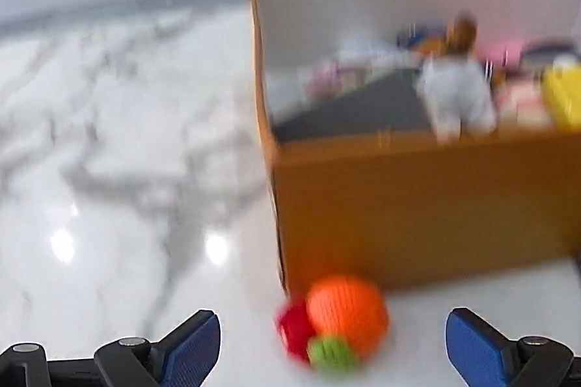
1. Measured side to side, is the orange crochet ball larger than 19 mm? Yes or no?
Yes.
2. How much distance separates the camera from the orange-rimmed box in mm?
202 mm.
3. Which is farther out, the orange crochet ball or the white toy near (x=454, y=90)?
The white toy.
